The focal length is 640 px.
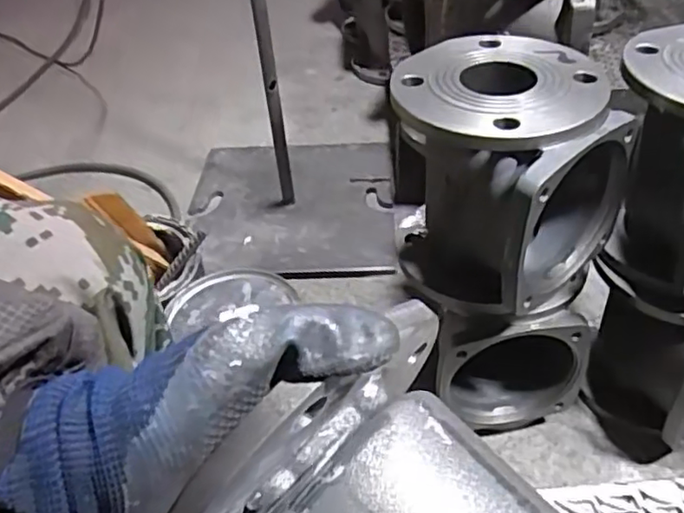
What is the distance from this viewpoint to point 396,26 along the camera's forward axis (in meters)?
1.045

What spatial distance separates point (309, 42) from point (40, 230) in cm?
126.2

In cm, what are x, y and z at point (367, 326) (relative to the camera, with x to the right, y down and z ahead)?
(1.1, 2.8, 26.2)

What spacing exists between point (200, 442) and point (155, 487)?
23 millimetres

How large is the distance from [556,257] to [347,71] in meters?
0.911

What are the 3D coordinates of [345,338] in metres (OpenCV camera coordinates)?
(0.002, 0.032, 0.257)

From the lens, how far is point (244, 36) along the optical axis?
1.867m

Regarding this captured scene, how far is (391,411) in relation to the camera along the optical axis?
0.291m

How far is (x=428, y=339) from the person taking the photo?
355 mm

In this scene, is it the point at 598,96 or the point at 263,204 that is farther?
the point at 263,204

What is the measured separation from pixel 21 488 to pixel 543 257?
46.6cm

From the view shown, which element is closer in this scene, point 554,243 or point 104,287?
point 104,287

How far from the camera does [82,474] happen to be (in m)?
0.239

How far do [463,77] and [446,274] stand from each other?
0.612 feet

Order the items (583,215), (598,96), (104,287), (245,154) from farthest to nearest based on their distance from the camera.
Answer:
(245,154)
(583,215)
(598,96)
(104,287)

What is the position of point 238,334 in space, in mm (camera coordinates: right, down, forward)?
(-39, 30, 247)

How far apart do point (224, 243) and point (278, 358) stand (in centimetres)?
76.3

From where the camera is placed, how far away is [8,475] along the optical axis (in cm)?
23.3

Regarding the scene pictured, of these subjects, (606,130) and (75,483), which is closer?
(75,483)

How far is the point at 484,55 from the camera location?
55.7cm

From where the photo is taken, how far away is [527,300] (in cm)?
54.2

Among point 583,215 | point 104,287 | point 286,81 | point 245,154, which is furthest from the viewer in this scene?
point 286,81

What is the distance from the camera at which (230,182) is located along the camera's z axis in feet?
3.740
